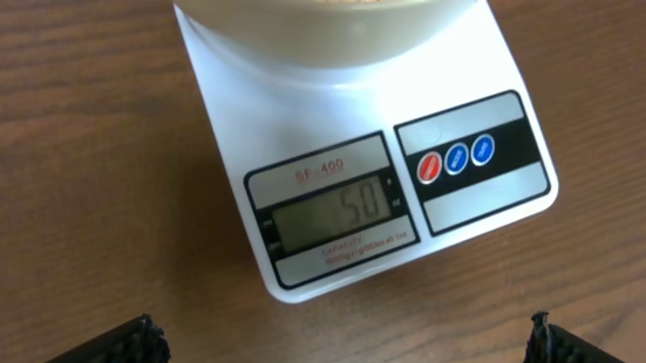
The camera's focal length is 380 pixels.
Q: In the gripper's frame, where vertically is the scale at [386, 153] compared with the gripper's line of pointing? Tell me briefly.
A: You need 0.7 inches up.
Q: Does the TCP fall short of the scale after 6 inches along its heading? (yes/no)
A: No
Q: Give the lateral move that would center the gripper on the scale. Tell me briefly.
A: Just about 0.7 inches right.
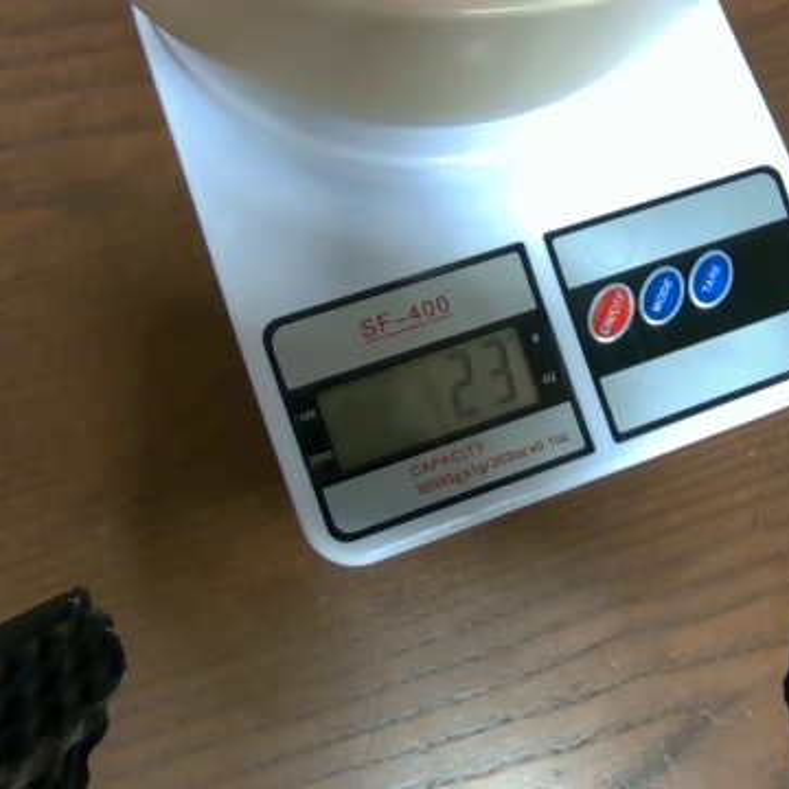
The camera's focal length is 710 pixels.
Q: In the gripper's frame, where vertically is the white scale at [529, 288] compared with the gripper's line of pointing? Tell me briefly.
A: You need 0.7 inches up.
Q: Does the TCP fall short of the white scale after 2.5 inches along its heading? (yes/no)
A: Yes
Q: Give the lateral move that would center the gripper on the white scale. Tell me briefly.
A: Just about 0.7 inches right.
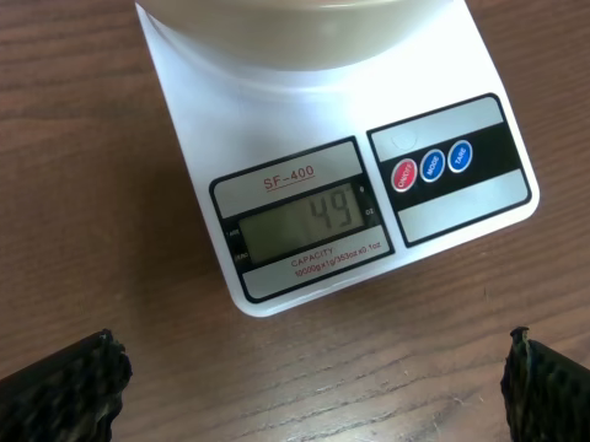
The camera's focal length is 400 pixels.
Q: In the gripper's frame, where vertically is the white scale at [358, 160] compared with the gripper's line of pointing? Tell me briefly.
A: You need 0.8 inches up.
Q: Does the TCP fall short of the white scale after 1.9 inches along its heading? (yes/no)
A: Yes
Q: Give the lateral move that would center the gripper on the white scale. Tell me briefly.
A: Just about 0.7 inches right.
